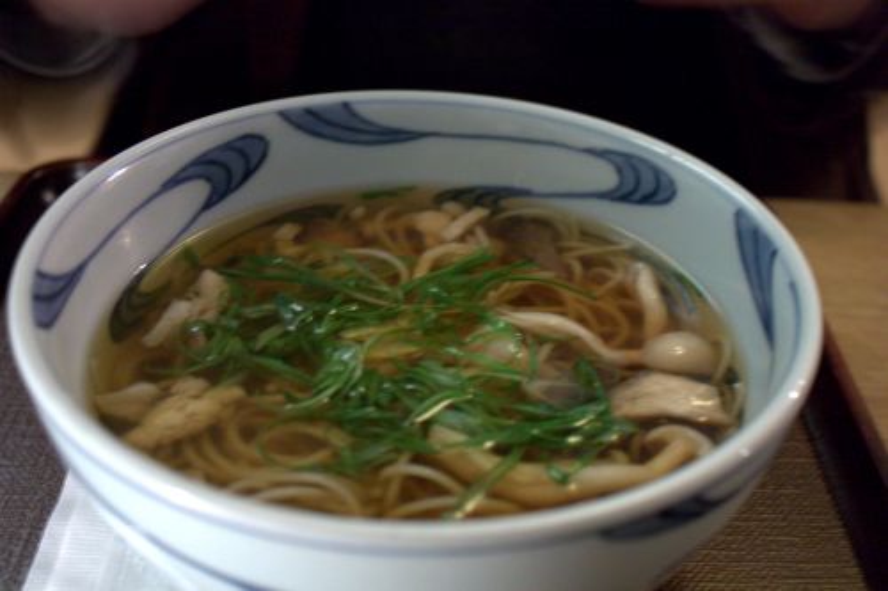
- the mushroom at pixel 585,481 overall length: 6 cm.
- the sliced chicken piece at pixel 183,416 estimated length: 3 cm.
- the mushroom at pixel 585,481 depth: 30 cm.
